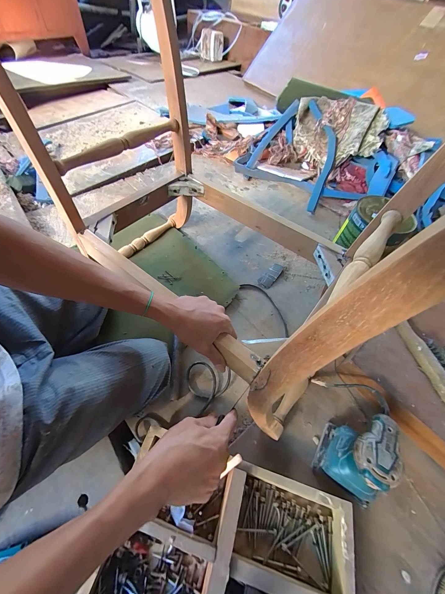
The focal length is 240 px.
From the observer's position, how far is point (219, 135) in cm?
123.4

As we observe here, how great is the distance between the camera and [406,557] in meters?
0.447

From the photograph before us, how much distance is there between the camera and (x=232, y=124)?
1.249 meters

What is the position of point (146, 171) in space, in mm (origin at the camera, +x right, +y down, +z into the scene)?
(-335, -550, 1050)

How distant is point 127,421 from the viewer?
52.7 cm

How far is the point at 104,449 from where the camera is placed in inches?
19.32

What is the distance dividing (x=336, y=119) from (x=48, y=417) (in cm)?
142.1

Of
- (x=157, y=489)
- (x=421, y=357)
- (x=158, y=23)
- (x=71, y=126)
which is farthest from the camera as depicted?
(x=71, y=126)

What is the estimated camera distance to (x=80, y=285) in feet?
0.991

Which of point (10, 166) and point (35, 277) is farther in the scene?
point (10, 166)

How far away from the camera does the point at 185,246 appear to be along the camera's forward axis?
825mm

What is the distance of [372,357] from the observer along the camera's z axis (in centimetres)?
58.9

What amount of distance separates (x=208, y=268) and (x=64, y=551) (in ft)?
2.139

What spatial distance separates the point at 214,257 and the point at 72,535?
2.305 ft

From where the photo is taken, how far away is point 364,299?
0.180 meters

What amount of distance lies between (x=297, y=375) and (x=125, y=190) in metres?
1.001

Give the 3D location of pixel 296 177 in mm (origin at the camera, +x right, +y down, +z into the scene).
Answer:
(333, -540, 1107)

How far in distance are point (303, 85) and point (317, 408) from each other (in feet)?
4.771

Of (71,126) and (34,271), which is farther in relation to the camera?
(71,126)

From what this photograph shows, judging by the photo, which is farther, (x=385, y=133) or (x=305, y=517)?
(x=385, y=133)

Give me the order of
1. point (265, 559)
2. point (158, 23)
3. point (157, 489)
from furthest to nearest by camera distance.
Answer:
point (158, 23) → point (265, 559) → point (157, 489)

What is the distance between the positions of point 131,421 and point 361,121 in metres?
1.363

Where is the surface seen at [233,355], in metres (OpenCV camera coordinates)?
(0.016, 0.091, 0.387)
